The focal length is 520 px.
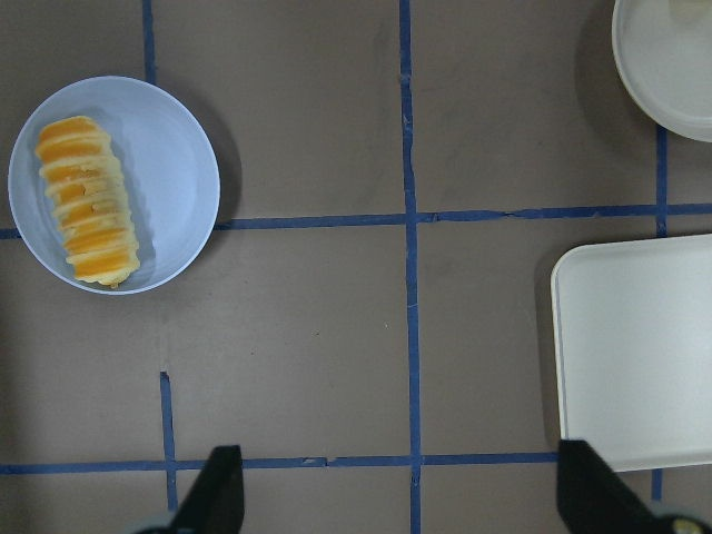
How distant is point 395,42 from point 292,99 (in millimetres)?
110

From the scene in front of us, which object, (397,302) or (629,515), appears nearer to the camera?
(629,515)

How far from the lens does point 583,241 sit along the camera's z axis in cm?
49.0

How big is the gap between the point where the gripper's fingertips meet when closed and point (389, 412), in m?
0.358

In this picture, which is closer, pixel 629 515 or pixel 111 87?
pixel 629 515

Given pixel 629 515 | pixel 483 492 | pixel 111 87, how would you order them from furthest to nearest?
pixel 483 492
pixel 111 87
pixel 629 515

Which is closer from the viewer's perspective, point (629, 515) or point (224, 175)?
point (629, 515)

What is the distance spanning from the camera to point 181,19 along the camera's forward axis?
488 millimetres

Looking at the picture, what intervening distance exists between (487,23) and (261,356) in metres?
0.381

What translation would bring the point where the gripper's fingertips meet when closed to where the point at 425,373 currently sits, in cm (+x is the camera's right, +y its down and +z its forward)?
(5.4, 4.6, 34.4)

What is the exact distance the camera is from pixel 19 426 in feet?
1.706

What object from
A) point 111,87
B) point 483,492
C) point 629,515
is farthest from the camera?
point 483,492

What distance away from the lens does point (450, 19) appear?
48.0 cm

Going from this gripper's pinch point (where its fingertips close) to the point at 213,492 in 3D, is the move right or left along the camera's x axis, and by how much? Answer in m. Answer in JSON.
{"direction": "left", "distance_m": 0.045}

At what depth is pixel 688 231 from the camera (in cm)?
48.7

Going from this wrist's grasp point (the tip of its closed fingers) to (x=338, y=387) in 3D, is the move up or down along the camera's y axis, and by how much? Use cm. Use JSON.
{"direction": "down", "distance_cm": 6.1}

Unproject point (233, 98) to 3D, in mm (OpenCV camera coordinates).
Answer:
(-119, -160, 491)

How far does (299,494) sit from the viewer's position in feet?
1.692

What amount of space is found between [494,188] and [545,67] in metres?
0.121

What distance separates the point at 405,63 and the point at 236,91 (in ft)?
0.530

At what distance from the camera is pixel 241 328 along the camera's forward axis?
0.506 m

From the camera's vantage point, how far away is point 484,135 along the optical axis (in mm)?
487

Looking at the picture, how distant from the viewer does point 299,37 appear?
1.592 feet

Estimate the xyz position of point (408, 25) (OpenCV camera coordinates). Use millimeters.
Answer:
(47, -226, 482)

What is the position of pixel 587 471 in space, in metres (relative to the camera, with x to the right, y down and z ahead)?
(0.056, 0.050, 0.126)

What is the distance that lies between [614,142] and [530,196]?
0.302 feet

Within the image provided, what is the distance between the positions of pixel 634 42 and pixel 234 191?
0.393m
